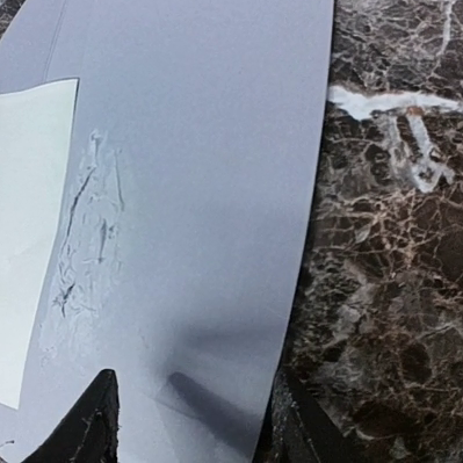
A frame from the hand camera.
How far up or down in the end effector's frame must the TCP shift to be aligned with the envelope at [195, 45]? up 75 mm
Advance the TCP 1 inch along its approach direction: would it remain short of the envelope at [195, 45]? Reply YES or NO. YES
